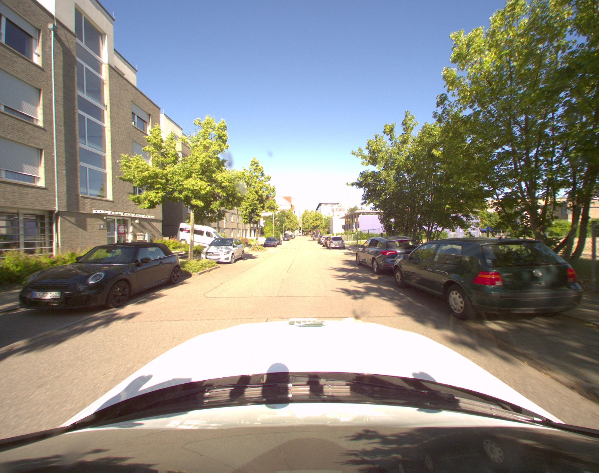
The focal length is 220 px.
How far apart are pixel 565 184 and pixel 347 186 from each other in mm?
11361

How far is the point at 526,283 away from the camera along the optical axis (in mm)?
3493

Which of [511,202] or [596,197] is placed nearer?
[596,197]

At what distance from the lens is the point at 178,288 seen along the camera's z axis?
7091 millimetres

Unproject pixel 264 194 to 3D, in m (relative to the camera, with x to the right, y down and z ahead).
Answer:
(-4.47, -4.54, 25.23)

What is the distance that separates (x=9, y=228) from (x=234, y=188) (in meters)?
9.90

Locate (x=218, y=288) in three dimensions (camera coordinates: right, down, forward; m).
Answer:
(-2.60, 1.63, 6.88)

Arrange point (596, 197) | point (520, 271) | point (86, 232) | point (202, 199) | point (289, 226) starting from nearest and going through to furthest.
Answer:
point (520, 271), point (596, 197), point (202, 199), point (86, 232), point (289, 226)

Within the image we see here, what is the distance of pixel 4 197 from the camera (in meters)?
9.38

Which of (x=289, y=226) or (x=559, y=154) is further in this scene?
(x=289, y=226)

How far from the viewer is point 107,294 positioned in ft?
16.5

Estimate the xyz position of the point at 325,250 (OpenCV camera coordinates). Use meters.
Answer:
(2.32, 1.61, 24.05)

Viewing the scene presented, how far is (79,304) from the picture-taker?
182 inches

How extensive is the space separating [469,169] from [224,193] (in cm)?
946

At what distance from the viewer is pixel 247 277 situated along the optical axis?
866 cm

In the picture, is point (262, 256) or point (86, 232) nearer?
point (86, 232)

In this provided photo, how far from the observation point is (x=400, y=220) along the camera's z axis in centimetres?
1638

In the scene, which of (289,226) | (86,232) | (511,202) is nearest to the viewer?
(511,202)

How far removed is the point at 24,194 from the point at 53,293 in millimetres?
9661

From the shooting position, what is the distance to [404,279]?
6326 mm

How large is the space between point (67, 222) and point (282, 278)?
12.5 metres

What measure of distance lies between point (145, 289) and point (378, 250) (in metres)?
7.73

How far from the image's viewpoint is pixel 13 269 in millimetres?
6818
